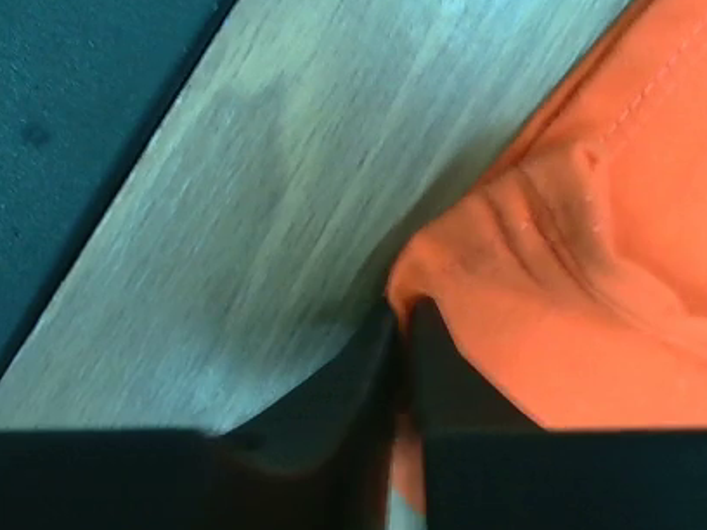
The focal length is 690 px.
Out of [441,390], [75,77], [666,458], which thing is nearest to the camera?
[666,458]

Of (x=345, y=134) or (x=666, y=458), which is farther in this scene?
(x=345, y=134)

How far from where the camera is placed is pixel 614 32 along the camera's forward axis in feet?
0.434

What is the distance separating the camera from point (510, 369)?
0.153 m

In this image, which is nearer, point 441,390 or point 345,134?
point 441,390

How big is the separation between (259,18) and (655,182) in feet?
0.295

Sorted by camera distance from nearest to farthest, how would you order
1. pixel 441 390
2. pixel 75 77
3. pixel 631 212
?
1. pixel 441 390
2. pixel 75 77
3. pixel 631 212

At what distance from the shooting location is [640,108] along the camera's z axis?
0.137 m

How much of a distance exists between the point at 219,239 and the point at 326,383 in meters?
0.051

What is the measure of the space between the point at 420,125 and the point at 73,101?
0.064 meters

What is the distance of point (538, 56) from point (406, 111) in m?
0.029

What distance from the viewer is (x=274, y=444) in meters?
0.077

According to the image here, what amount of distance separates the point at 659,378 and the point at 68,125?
13.8 centimetres

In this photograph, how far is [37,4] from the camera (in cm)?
11.9

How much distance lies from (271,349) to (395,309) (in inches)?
1.15

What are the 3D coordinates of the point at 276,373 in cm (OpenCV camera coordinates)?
(-1.6, 2.3, 15.3)

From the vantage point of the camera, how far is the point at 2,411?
14.9 cm

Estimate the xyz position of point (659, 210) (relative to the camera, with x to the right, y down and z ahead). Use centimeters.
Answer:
(6.8, -1.2, 14.6)

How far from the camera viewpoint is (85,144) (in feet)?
0.426

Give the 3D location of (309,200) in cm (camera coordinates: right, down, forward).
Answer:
(-0.9, -1.3, 13.9)

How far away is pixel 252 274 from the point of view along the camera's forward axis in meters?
0.144

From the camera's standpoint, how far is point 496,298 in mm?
145
